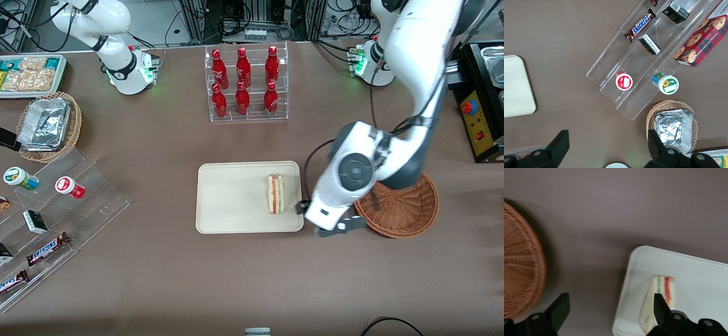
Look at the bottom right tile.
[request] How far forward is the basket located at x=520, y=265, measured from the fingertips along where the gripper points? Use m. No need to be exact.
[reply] About 0.17 metres.
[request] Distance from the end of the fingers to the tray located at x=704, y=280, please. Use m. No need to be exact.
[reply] About 0.29 metres.
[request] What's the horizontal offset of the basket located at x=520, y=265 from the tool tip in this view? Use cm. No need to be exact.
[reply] Probably 23 centimetres to the left.
